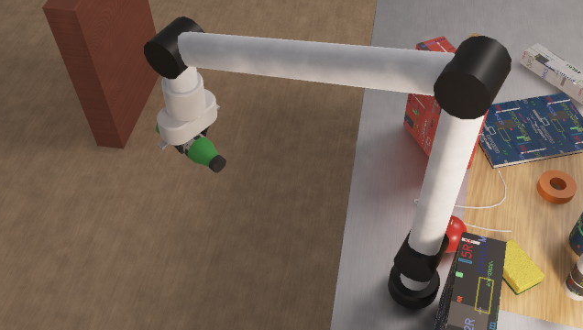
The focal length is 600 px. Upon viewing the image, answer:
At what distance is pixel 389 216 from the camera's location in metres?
1.127

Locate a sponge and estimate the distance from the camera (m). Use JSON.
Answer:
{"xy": [520, 269], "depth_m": 1.012}

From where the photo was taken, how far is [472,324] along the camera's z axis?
75.9 centimetres

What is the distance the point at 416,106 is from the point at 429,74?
1.792 feet

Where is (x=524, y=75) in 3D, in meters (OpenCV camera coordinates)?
(0.548, -0.210, 1.385)

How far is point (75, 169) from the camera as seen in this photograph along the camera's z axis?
2234mm

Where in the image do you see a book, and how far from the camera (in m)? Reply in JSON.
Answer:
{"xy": [535, 131], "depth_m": 1.248}

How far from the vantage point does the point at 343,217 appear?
205.6cm

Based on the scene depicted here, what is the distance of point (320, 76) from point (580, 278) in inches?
22.33

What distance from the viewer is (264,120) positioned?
2378mm

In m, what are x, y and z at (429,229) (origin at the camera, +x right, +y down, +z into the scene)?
(0.198, 0.093, 0.851)

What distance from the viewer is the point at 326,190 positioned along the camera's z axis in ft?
7.014

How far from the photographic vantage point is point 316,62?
0.749 meters

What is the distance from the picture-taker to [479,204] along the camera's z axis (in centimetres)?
113.9

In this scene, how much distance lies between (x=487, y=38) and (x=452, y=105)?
0.084 meters

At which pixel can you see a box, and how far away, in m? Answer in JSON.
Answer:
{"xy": [466, 315], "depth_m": 0.768}

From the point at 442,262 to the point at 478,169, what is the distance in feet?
0.802
